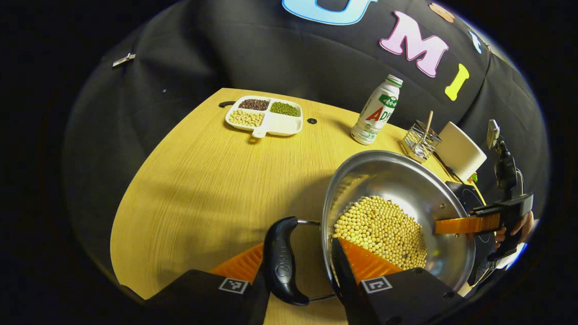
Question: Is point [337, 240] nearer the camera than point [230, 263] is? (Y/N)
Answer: N

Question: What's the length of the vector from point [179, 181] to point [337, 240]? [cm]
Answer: 21.3 cm

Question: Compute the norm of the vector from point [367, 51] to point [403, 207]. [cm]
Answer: 60.0 cm

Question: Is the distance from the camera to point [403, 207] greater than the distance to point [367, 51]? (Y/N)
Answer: N

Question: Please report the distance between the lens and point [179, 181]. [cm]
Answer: 19.1 cm

